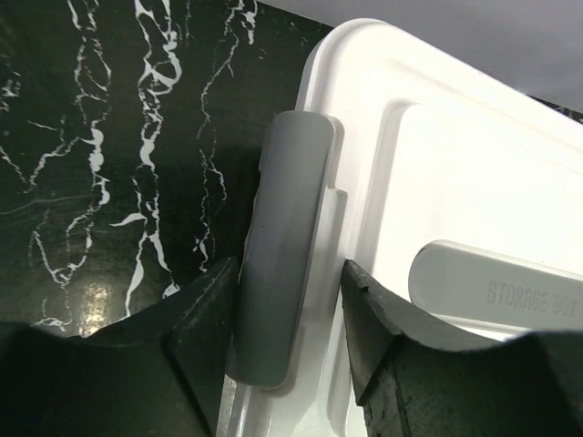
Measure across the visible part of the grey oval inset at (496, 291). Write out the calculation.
True span ~ 3.4 cm
Opposite edges: (492, 321), (503, 255)
Span in pixels = sqrt((503 - 492)**2 + (321 - 255)**2) = 67 px
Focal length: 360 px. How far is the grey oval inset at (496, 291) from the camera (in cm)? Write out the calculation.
Distance from the camera = focal length * true span / span in pixels = 360 * 3.4 / 67 = 18.3 cm
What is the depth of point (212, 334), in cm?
10.0
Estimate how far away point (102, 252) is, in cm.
24.6
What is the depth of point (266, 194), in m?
0.135
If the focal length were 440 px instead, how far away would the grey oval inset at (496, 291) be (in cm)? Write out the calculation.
Distance from the camera = focal length * true span / span in pixels = 440 * 3.4 / 67 = 22.3 cm
